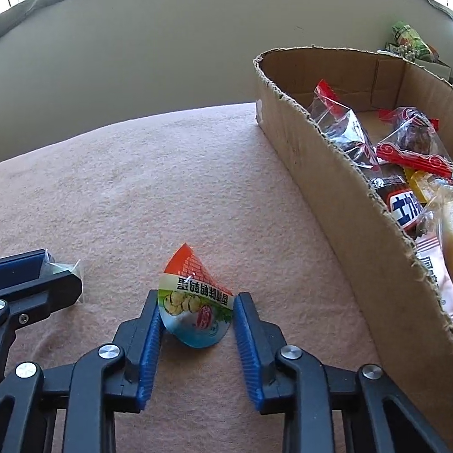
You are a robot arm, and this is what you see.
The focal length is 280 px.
The small cone-shaped snack packet near (194, 309) is roughly 3.8cm across.
The distance separating the small cone-shaped snack packet near (194, 309) and the long cardboard box near (351, 233) is roughly 7.3cm.
The small cone-shaped snack packet near (194, 309) sits 10.7cm from the camera.
